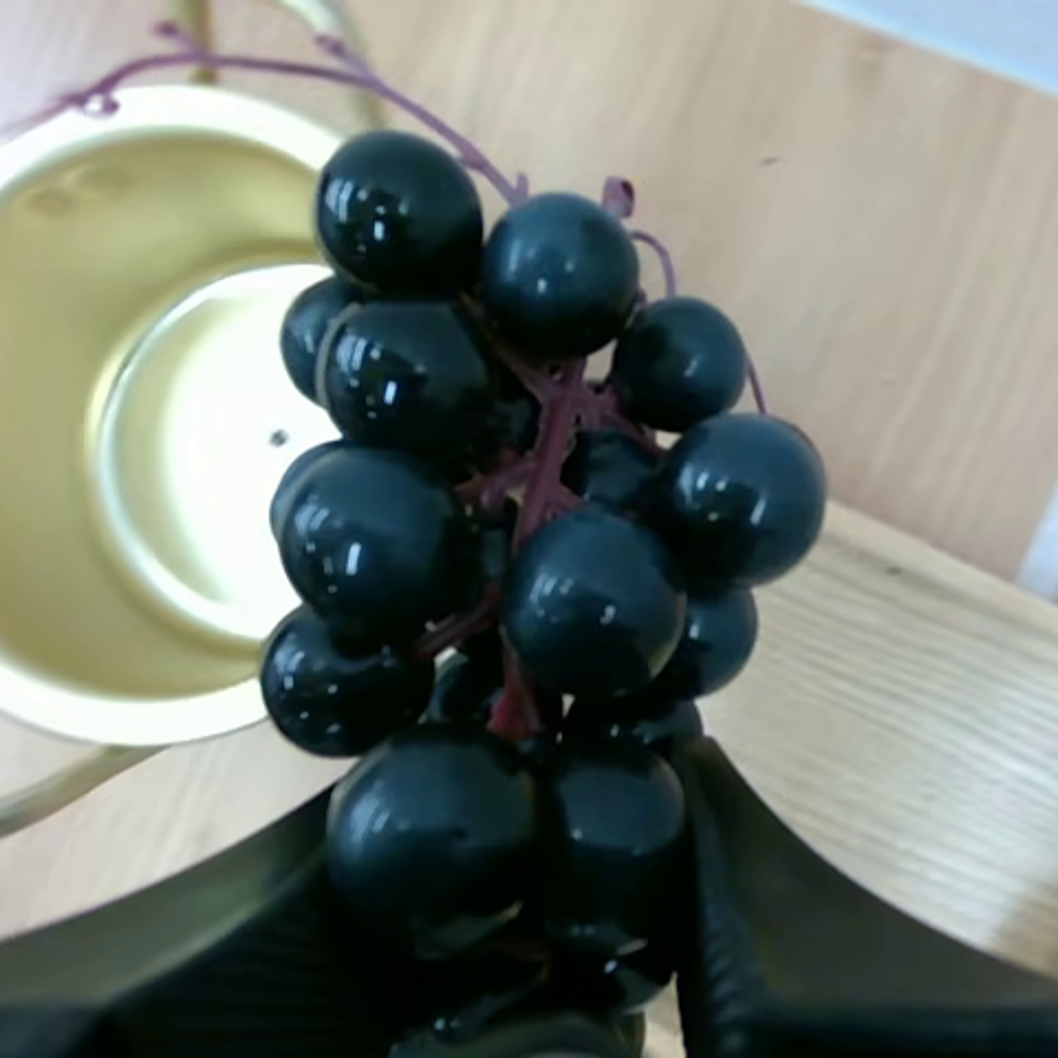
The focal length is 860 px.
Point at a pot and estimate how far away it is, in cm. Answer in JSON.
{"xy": [73, 331], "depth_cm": 25.9}
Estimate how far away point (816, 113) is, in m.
0.273
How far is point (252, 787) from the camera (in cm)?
27.7
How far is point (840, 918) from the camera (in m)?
0.066
